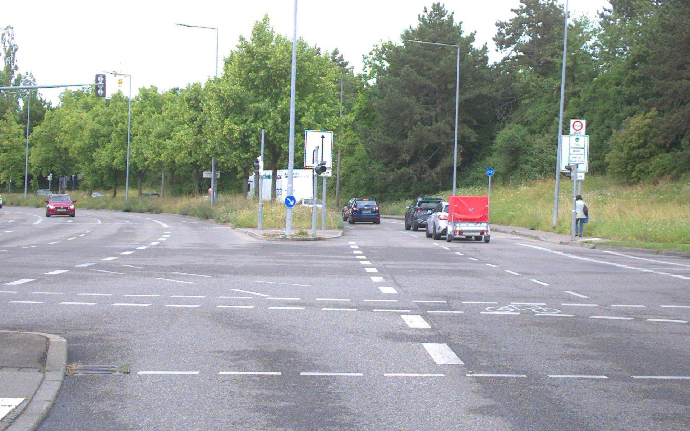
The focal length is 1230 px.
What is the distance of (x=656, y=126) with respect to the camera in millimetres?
70462

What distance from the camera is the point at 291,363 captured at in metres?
10.9

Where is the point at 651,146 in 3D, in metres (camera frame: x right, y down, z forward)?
(18.05, -3.74, 72.09)

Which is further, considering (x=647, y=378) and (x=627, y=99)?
(x=627, y=99)

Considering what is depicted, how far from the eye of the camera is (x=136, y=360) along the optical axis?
1106 centimetres

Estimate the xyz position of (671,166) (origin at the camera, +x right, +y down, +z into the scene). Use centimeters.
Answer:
(1855, -250, 6941)

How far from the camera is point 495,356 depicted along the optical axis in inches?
458

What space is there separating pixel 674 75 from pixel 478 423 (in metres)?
65.7

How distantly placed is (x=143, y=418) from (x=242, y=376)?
2.01 meters

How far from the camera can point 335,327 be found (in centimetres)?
1399

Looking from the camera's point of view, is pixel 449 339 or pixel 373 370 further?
pixel 449 339

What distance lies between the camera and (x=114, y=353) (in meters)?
11.3

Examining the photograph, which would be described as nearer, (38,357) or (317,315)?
(38,357)

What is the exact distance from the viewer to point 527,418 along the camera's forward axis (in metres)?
8.47

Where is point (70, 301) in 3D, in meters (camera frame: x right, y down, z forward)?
(-3.76, 1.24, 17.00)

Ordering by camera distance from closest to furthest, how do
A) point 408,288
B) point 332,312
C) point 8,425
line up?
point 8,425 < point 332,312 < point 408,288

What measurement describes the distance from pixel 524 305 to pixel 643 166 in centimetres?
5625

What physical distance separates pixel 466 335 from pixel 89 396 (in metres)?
5.30

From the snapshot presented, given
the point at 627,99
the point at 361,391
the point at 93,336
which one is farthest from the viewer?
the point at 627,99

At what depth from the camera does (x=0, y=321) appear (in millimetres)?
14011

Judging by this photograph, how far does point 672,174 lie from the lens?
69.4 m

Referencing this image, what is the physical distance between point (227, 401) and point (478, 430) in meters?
2.03

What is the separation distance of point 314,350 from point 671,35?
6417 cm
